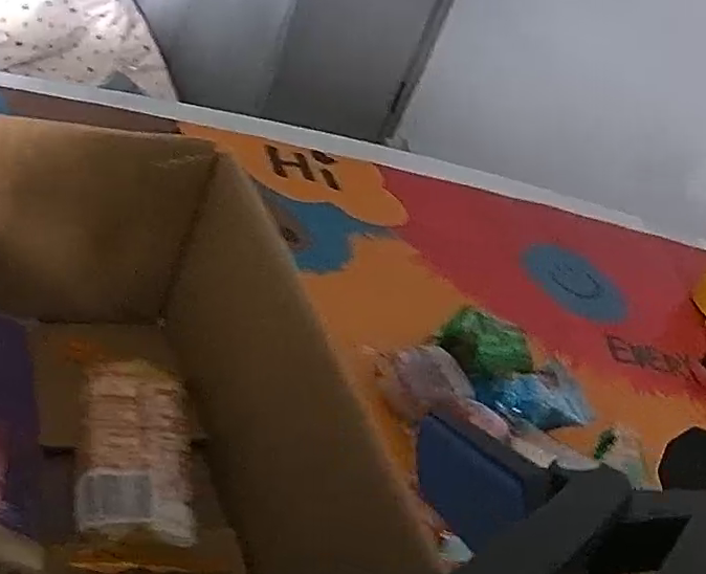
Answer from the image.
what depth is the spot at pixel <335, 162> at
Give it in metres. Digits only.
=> 0.574
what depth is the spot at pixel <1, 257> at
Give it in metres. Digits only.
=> 0.290
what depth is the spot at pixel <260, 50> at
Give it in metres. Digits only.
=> 0.996
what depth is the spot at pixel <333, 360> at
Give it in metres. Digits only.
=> 0.236
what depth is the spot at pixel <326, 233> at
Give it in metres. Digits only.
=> 0.493
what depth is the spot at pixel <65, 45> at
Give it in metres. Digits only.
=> 0.886
